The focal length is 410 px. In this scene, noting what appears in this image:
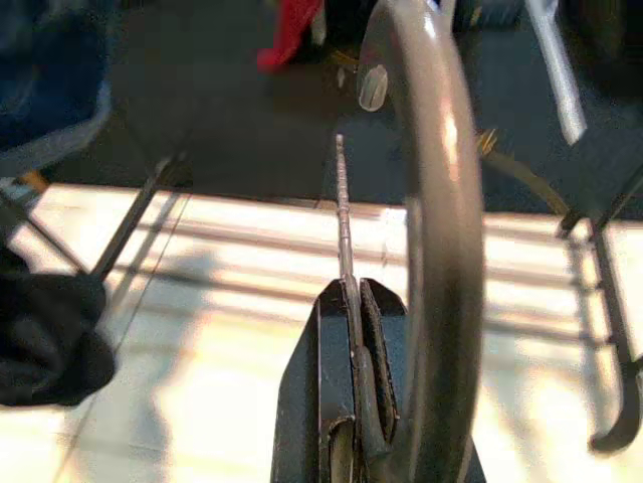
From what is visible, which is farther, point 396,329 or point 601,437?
point 601,437

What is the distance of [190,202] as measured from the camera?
1.094m

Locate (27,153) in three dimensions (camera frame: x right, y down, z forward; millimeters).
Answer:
(-300, -86, 422)

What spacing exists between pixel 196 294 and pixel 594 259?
822 mm

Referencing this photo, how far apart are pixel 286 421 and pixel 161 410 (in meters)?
0.870

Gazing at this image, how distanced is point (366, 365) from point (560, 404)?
85.3cm

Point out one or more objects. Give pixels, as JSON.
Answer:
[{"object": "grey wire hanger", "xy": [346, 239]}]

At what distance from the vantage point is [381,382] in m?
0.066

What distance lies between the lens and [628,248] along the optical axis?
0.910m

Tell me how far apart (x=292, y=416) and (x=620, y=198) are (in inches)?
35.84

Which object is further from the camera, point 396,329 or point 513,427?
point 513,427

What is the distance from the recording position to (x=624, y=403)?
2.209 feet

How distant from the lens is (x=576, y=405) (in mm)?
748

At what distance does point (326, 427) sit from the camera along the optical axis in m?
0.063

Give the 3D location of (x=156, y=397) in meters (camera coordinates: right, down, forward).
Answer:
(-0.329, 0.324, 0.828)

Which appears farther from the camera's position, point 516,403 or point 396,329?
point 516,403

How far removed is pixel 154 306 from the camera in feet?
3.028

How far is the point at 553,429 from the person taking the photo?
2.380ft
